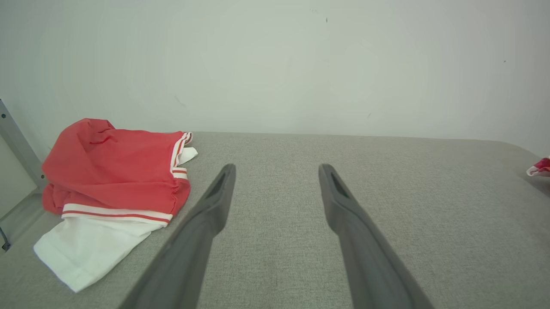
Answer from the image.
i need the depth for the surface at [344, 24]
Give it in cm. I'd estimate 51 centimeters.
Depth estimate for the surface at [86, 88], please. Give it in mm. I'd say 559 millimeters.
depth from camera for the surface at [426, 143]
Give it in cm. I'd say 48 centimeters.
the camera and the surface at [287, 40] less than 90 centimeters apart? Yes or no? Yes
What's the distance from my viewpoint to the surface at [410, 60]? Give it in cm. 57 centimeters.
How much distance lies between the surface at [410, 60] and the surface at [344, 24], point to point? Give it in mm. Just about 215 millimeters.
